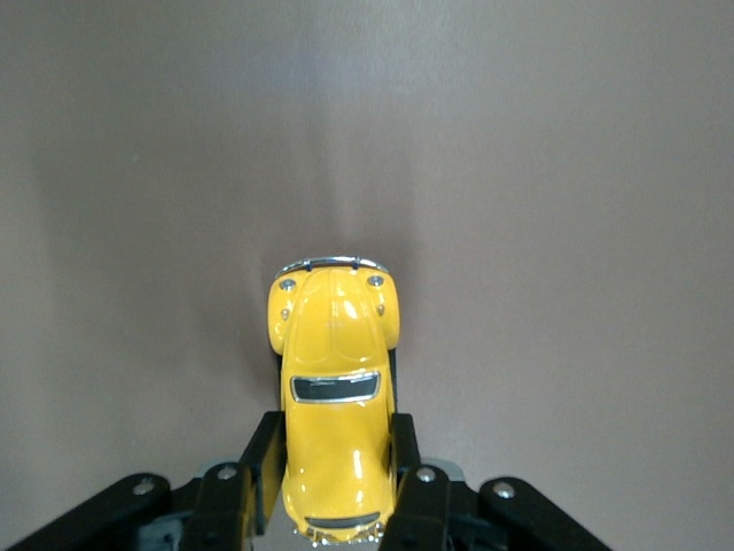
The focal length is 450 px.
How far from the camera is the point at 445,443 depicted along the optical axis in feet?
0.602

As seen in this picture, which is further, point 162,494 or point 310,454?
point 310,454

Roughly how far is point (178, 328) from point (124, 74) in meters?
0.093

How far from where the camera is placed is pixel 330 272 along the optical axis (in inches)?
5.83

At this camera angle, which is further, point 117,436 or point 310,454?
point 117,436

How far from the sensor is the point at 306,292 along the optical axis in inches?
5.67

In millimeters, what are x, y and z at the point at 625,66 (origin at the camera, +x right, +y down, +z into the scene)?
(99, -82, 170)

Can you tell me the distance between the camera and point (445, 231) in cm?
17.2

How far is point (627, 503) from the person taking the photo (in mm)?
195

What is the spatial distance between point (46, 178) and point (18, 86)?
1.24 inches

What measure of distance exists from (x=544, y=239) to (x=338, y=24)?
112mm

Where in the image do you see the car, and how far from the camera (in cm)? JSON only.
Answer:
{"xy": [334, 392], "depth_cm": 13.9}

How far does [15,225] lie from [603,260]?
224 mm

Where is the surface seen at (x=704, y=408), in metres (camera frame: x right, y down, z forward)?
(0.146, 0.057, 0.192)

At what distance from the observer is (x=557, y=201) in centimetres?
17.4

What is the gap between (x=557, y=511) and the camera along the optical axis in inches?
3.98

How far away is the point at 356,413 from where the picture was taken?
0.460 feet

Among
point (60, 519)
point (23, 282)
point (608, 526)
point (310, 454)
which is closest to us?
point (60, 519)
